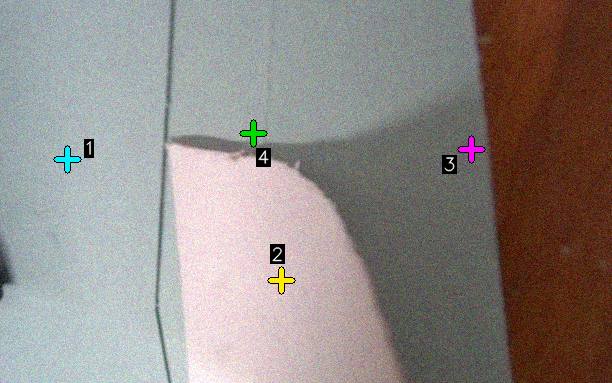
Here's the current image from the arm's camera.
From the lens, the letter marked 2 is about 3.3 inches away.
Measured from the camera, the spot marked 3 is 2.6 inches away.
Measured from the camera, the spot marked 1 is 3.7 inches away.
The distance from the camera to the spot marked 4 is 3.0 inches.
